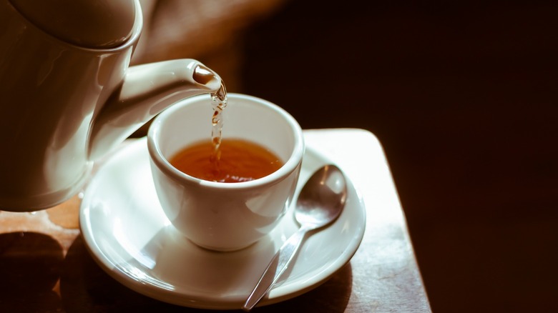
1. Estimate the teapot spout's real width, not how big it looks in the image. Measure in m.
approx. 0.03 meters
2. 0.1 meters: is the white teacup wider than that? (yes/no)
no
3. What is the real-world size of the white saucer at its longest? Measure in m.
approx. 0.14 meters
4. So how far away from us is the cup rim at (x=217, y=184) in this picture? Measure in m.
approx. 0.40 meters
